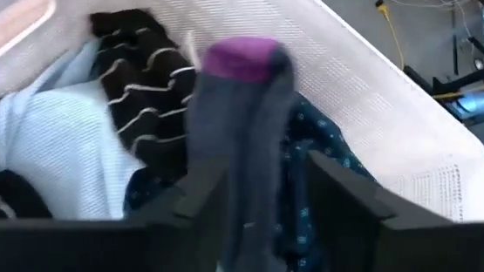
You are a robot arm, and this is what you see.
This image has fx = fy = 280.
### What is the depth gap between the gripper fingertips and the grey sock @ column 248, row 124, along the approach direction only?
approximately 4.0 cm

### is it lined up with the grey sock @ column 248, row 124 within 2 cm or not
yes

